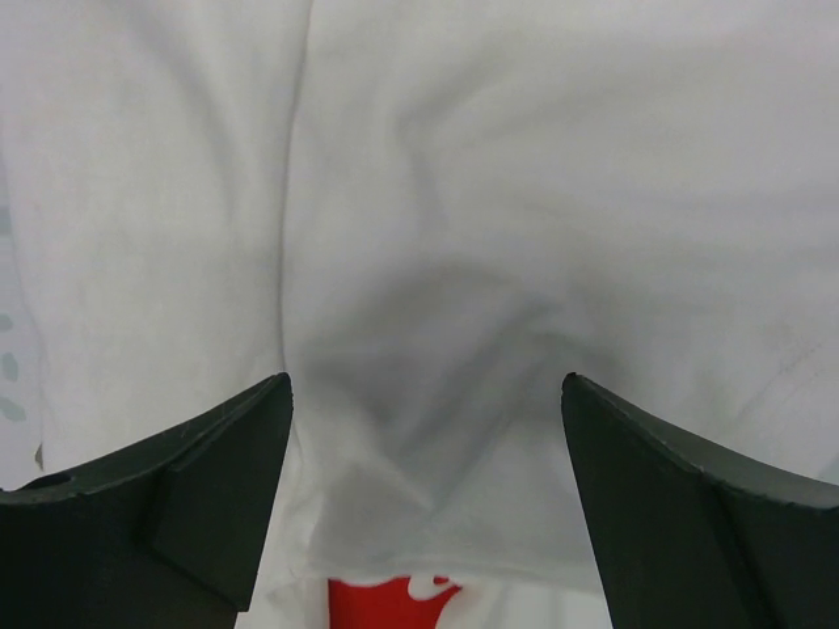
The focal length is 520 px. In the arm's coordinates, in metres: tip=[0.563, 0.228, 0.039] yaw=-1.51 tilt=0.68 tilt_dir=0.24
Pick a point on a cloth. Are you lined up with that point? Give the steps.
Cloth: pixel (433, 209)
Where the gripper would land if lowered vertically: (432, 369)
Gap right in the image ≈ 0.001 m
Gap up in the image ≈ 0.050 m
Image right, in the arm's axes = (cos(yaw), sin(yaw)) = (cos(-1.51), sin(-1.51)) = (0.061, -0.998)
Image up, in the arm's axes = (-sin(yaw), cos(yaw)) = (0.998, 0.061)
Move = gap right * image right + gap up * image up = 0.001 * (0.061, -0.998) + 0.050 * (0.998, 0.061) = (0.050, 0.002) m
Target = tip + move = (0.563, 0.228) + (0.050, 0.002) = (0.613, 0.230) m
Length of the move = sqrt(0.050^2 + 0.002^2) = 0.050 m
Lined up (within 0.02 m)? 0.050 >= 0.02, so no
